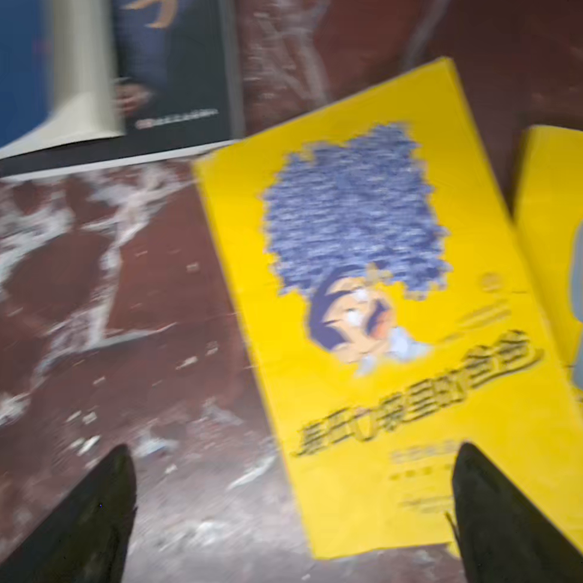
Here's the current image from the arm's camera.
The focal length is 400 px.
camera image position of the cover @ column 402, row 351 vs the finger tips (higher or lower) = higher
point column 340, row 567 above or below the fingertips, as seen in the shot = below
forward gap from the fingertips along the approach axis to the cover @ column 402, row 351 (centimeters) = 9.8
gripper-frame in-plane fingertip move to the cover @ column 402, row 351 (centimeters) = 5.6 right, 5.4 down
